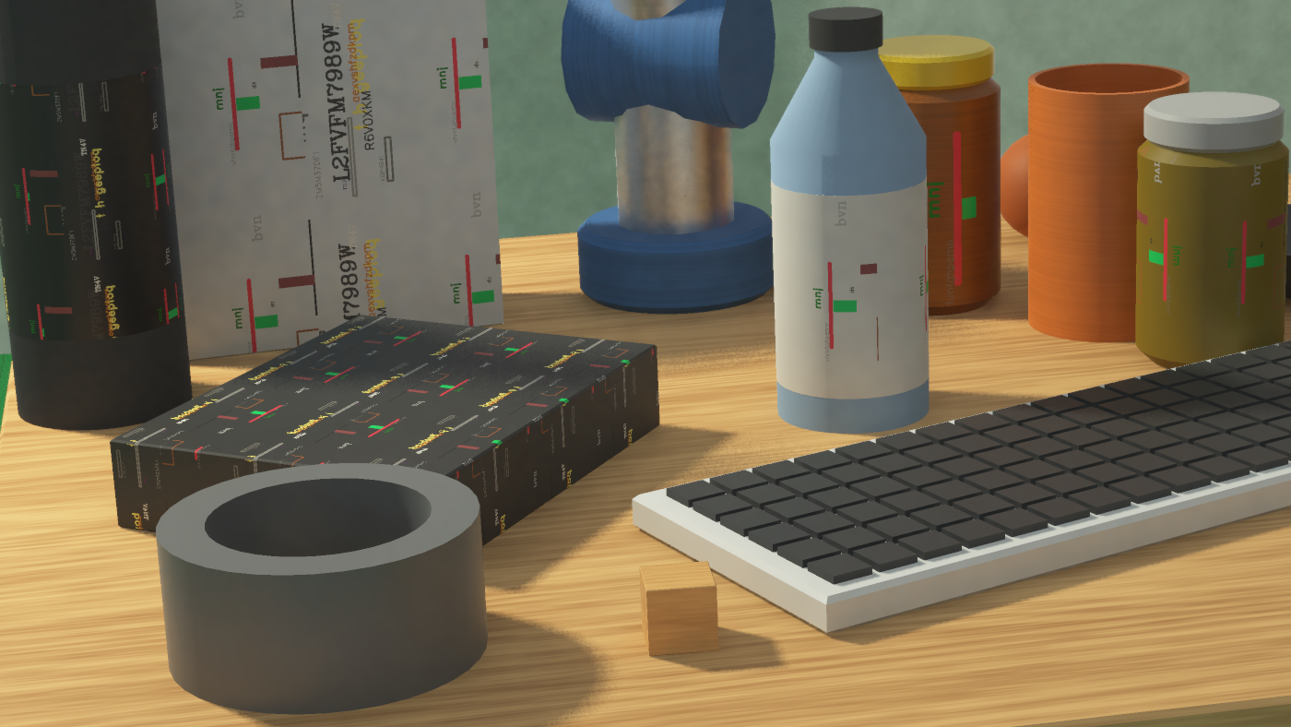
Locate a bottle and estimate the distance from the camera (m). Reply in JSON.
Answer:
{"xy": [849, 239], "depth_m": 1.113}

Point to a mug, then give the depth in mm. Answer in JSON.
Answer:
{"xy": [1087, 195], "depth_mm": 1228}

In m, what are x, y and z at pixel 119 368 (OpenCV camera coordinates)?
(-0.224, 0.002, 1.179)

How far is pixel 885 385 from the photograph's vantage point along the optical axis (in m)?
1.133

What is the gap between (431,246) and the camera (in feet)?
4.242

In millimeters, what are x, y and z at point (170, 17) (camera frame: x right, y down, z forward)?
(-212, -154, 1231)

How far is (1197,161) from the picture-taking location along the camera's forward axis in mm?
1165

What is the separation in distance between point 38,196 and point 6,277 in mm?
47

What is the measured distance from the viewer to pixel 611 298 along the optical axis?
1326 millimetres

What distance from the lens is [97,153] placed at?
115.1 cm

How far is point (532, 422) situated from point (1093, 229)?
1.021ft

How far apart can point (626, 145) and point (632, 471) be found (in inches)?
10.43

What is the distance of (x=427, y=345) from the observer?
115.8 centimetres

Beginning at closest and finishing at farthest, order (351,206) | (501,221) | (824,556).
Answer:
(824,556), (351,206), (501,221)

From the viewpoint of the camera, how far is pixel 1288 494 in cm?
102.9

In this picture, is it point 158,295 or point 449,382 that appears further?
point 158,295

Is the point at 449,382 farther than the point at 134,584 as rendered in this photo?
Yes

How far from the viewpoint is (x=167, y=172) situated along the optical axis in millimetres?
1184

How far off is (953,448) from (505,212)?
11.538ft
